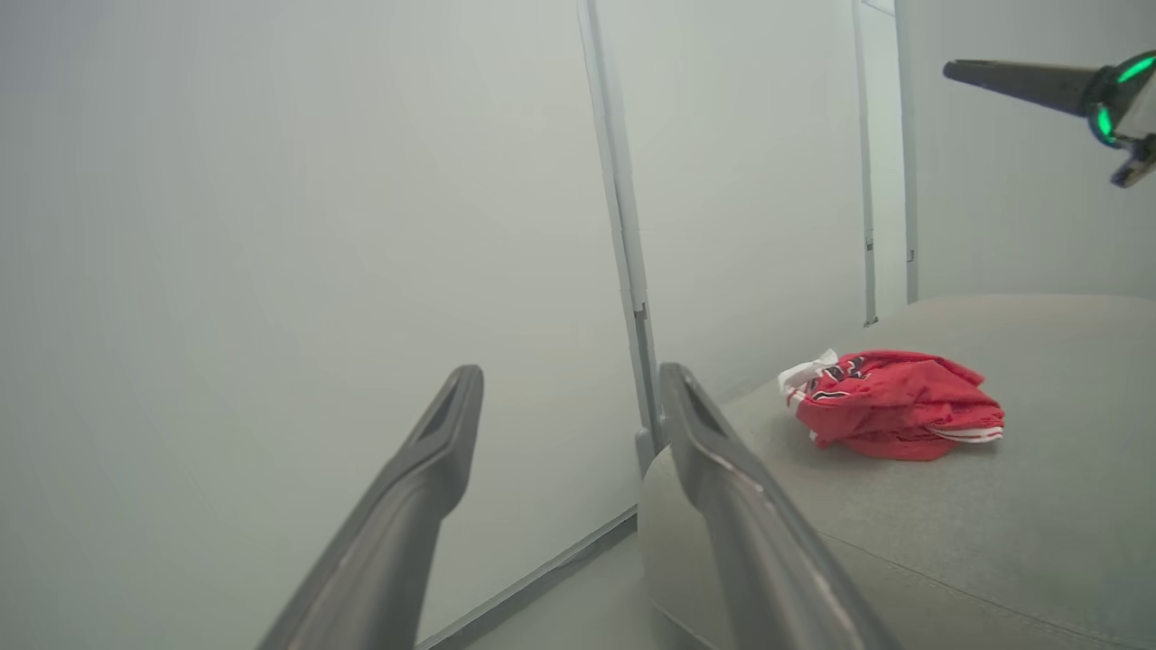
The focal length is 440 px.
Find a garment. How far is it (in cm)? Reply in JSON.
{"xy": [892, 403], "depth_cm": 42.9}
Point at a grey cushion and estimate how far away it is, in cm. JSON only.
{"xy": [993, 540], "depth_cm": 31.5}
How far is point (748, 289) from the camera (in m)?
1.002
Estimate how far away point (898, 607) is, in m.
0.336
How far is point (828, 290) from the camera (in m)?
1.207
